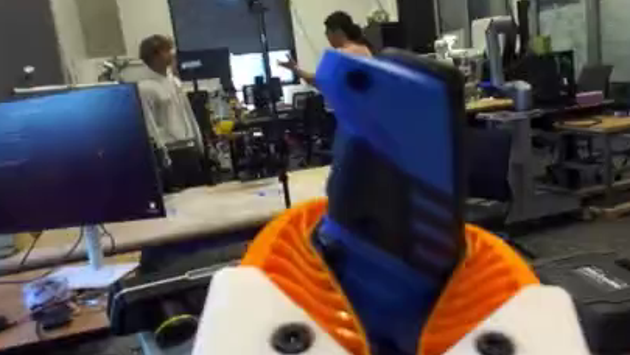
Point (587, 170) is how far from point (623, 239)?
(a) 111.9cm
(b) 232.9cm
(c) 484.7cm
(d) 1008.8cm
(a) 111.9cm
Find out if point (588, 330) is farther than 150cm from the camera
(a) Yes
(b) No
(b) No
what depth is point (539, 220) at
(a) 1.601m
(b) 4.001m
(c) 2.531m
(b) 4.001m
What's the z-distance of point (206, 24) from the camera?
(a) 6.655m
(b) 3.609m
(a) 6.655m
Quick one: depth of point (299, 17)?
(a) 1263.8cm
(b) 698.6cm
(b) 698.6cm
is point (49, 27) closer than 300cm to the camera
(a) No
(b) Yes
(a) No
